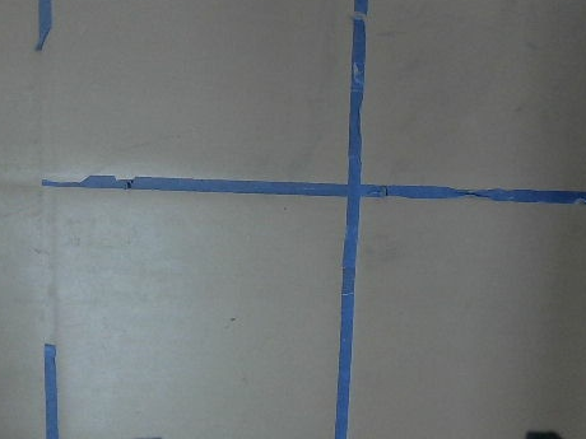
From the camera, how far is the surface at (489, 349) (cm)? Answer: 47.9 centimetres
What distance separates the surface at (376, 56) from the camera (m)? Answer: 0.456 metres
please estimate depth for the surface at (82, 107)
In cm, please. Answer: 46.9 centimetres
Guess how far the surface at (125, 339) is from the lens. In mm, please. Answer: 490 millimetres
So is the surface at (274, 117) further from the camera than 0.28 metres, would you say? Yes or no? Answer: yes
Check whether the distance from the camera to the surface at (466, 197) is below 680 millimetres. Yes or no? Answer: yes
